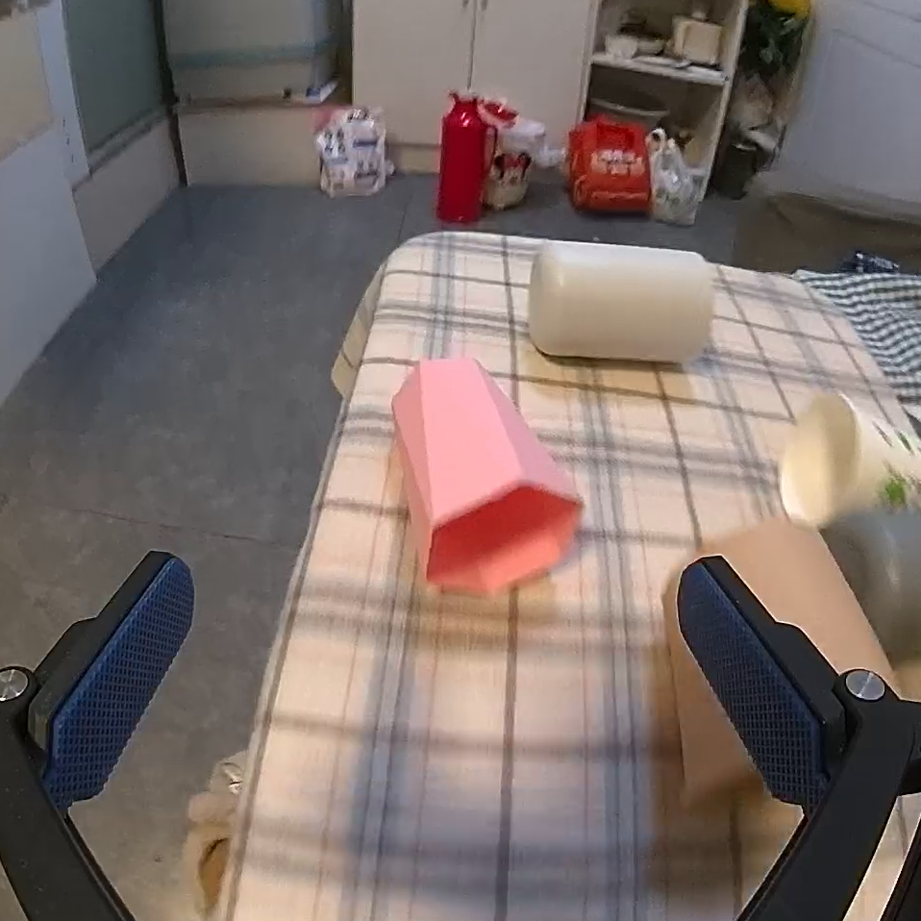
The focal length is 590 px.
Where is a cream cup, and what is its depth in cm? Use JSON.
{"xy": [864, 467], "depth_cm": 22.4}
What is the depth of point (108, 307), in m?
1.254
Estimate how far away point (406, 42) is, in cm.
152.6
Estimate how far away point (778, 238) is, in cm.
87.2
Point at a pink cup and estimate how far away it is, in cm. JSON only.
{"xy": [481, 479], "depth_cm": 21.1}
